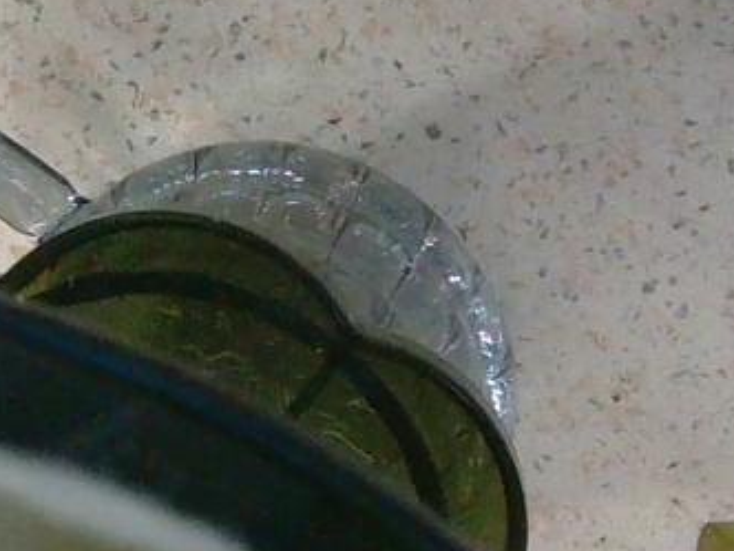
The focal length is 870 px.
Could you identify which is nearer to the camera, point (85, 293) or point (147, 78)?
point (85, 293)

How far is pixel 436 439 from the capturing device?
0.352 ft

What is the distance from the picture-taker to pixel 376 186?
0.633ft

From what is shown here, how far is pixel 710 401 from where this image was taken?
20.5 cm

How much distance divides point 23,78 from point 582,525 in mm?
170

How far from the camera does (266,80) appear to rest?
7.89 inches

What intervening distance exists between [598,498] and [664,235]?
0.216 ft

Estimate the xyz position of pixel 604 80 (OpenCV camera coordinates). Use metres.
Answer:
(0.055, -0.045, 0.196)

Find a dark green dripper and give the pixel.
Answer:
[348, 434]

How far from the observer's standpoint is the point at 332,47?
0.199m

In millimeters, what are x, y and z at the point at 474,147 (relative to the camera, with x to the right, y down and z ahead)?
(25, -30, 200)

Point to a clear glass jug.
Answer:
(317, 229)

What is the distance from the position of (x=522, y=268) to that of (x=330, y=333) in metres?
0.106

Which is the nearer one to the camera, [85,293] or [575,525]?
[85,293]

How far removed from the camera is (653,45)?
7.65 inches

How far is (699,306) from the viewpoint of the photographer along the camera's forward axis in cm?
20.2

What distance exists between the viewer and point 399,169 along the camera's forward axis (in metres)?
0.201
